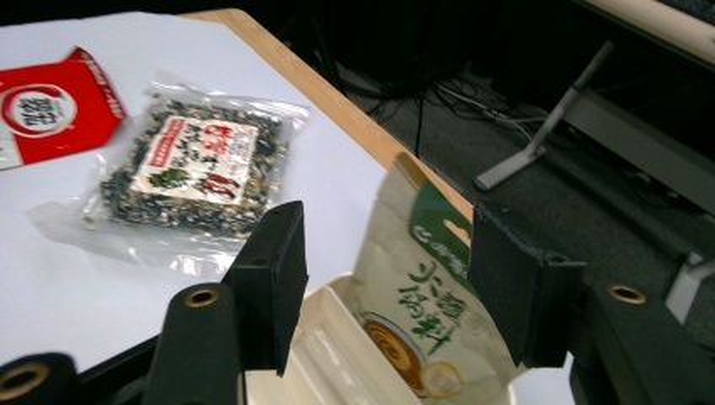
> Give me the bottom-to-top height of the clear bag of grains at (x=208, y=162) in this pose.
~1.9 cm
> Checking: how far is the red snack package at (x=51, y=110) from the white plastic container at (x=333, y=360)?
~40.1 cm
